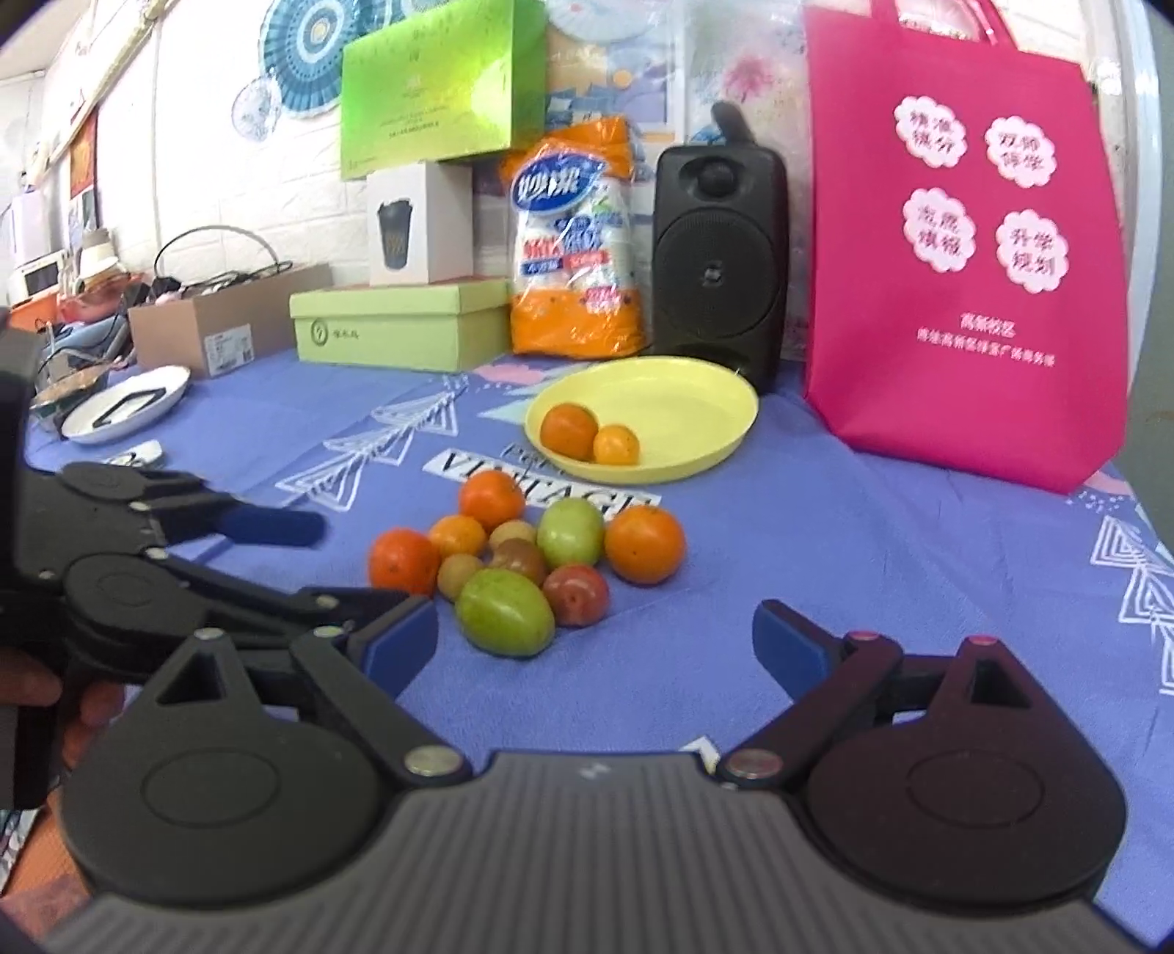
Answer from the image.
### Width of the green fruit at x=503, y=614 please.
Best guess: 4.7 cm.

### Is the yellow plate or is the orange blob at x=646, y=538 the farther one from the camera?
That's the yellow plate.

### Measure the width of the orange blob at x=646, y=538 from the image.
Looks like 4.2 cm.

